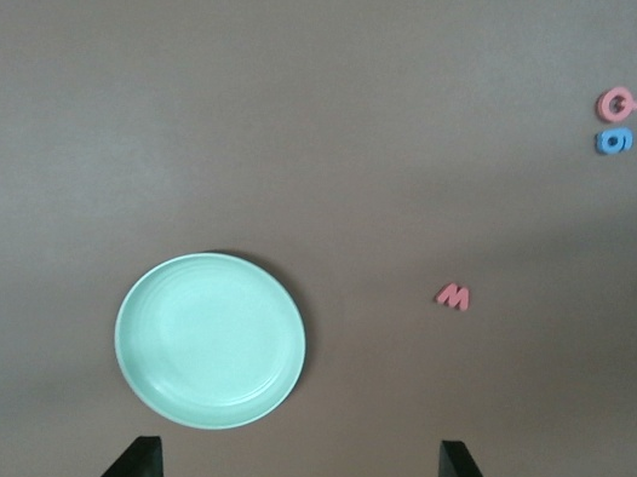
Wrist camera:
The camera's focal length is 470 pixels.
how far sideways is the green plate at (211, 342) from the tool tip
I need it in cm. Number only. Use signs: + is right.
-12.4
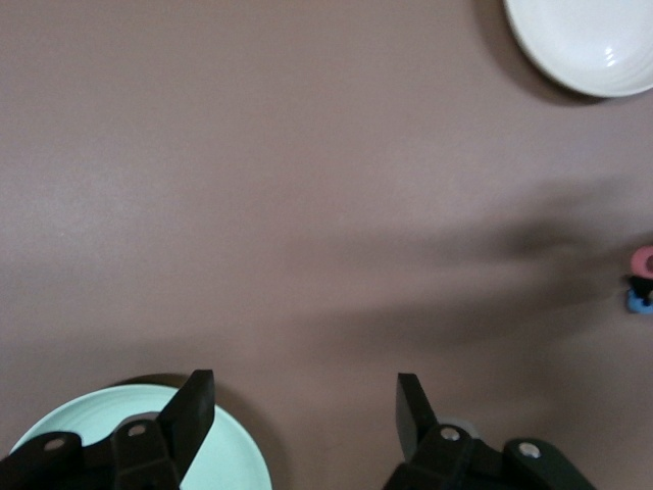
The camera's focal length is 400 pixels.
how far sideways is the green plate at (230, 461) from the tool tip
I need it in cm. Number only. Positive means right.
-7.1
